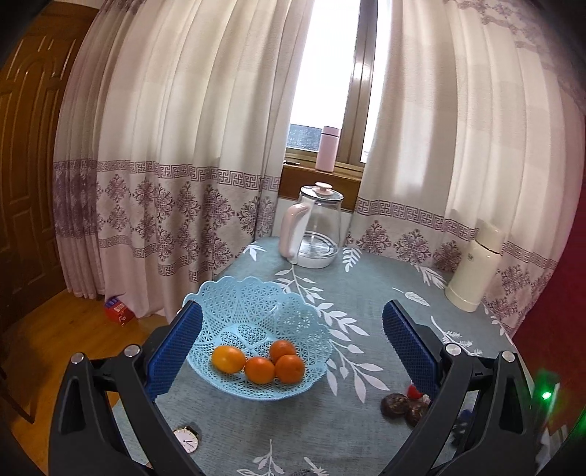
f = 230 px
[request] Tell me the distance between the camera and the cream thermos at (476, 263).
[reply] 0.45 m
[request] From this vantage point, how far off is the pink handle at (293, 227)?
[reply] 0.51 m
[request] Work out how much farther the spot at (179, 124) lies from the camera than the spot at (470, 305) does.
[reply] 0.19 m
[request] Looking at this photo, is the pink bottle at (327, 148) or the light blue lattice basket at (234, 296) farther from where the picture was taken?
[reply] The pink bottle
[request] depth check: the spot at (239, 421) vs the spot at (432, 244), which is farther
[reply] The spot at (432, 244)
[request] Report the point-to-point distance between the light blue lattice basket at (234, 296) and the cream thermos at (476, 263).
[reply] 0.59 m
